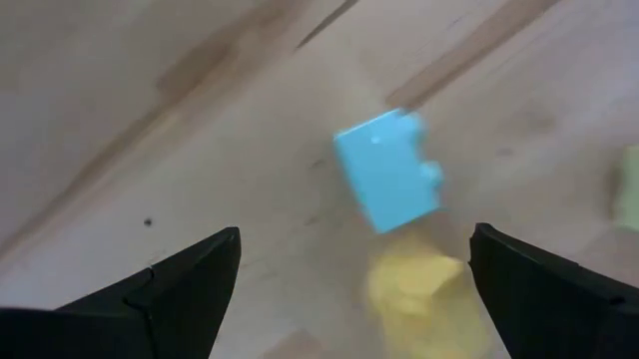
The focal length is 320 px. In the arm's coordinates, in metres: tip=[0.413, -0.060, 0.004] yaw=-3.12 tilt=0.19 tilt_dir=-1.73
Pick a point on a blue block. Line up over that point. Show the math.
Blue block: at (389, 170)
Spot straight below the gripper: (346, 223)
Offset right in the picture: about 0.010 m
Offset up in the picture: about 0.025 m
Picture right, in the arm's axes = (cos(yaw), sin(yaw)) = (cos(-3.12), sin(-3.12)) = (-1.000, -0.022)
Picture up, in the arm's axes = (-sin(yaw), cos(yaw)) = (0.022, -1.000)
Move = offset right * picture right + offset up * picture up = 0.010 * (-1.000, -0.022) + 0.025 * (0.022, -1.000) = (-0.009, -0.025) m
Target = tip + move = (0.413, -0.060) + (-0.009, -0.025) = (0.404, -0.085) m
Distance to move = sqrt((-0.009)^2 + (-0.025)^2) = 0.027 m
Lined up to begin with (within 0.02 m)? 0.027 >= 0.02, so no
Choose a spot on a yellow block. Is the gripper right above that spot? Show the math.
Yellow block: at (411, 285)
Spot straight below the gripper: (346, 223)
Offset right in the picture: about 0.027 m
Offset up in the picture: about -0.028 m
Picture right, in the arm's axes = (cos(yaw), sin(yaw)) = (cos(-3.12), sin(-3.12)) = (-1.000, -0.022)
Picture up, in the arm's axes = (-sin(yaw), cos(yaw)) = (0.022, -1.000)
Move = offset right * picture right + offset up * picture up = 0.027 * (-1.000, -0.022) + (-0.028) * (0.022, -1.000) = (-0.028, 0.027) m
Target = tip + move = (0.413, -0.060) + (-0.028, 0.027) = (0.385, -0.033) m
Distance to move = sqrt((-0.028)^2 + 0.027^2) = 0.039 m
Lined up (within 0.02 m)? 0.039 >= 0.02, so no
